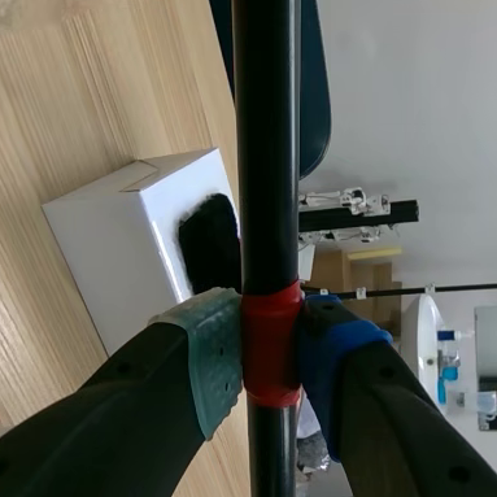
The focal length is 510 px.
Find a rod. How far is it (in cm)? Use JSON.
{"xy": [265, 14], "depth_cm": 9.2}
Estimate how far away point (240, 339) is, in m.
0.119
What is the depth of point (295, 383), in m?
0.123
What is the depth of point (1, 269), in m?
0.296
